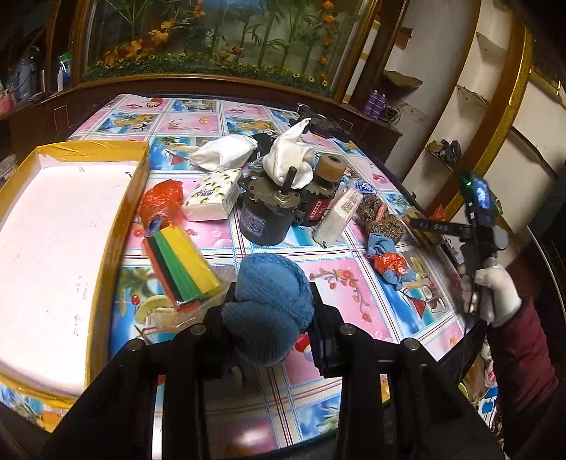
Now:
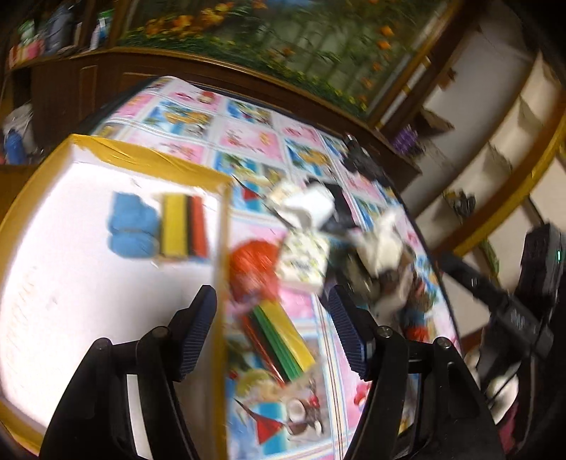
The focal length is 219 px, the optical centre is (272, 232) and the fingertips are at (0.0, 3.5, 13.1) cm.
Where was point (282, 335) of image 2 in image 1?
[181, 257]
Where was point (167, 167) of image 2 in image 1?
[102, 151]
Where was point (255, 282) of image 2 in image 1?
[156, 212]
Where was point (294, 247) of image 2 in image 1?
[203, 183]
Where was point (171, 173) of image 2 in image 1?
[106, 155]
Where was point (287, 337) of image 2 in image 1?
[187, 259]
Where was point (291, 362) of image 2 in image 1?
[187, 282]
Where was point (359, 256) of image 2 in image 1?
[266, 172]
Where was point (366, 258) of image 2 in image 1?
[269, 169]
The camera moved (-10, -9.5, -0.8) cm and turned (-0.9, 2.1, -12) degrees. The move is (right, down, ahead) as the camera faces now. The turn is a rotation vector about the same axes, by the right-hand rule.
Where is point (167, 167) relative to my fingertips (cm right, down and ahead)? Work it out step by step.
Same point in image 1: (102, 151)
Lens distortion: too large to triangulate
Depth by eye: about 23.1 cm
Right of the camera: about -12.5 cm
Down from the camera: about -7.7 cm
Offset = (right, down, depth) - fingertips = (-12.5, -7.7, 23.1) - (0.0, 3.5, 13.1) = (-12.5, -11.2, 10.0) cm
Between the fingers? no
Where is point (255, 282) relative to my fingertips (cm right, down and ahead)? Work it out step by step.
Same point in image 1: (156, 212)
Lens distortion: too large to triangulate
Depth by eye: about 19.7 cm
Right of the camera = (x - centre x) * depth / focal length = (255 - 272) * 19.7 / 219 = -1.5 cm
Down from the camera = (y - centre y) * depth / focal length = (282 - 232) * 19.7 / 219 = 4.5 cm
Offset = (right, down, depth) - fingertips = (-1.5, 4.5, 19.7) - (0.0, 3.5, 13.1) = (-1.5, 1.0, 6.6) cm
Between the fingers? no
